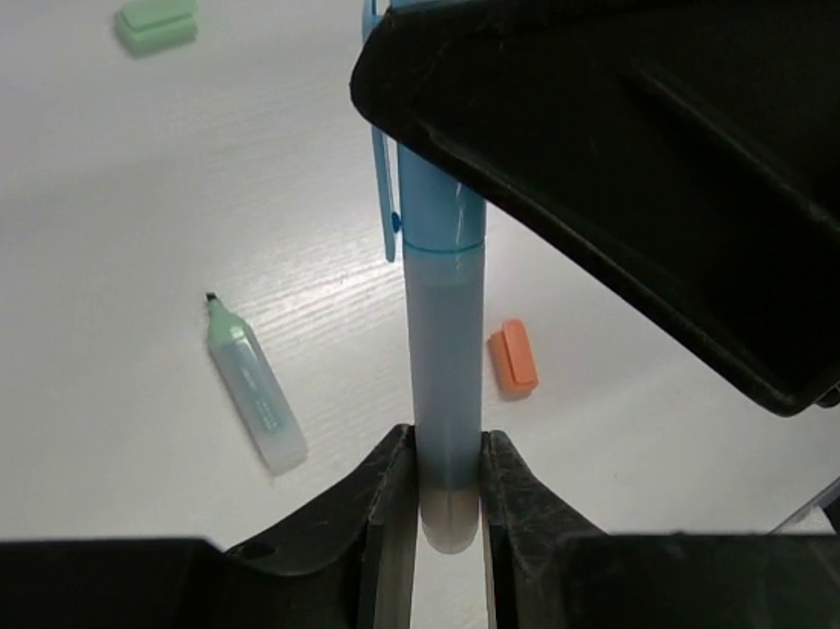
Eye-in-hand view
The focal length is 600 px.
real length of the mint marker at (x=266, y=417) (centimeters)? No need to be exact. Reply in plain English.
I'd put the mint marker at (x=266, y=417) at 11 centimeters.
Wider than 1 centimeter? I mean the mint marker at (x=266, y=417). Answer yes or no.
yes
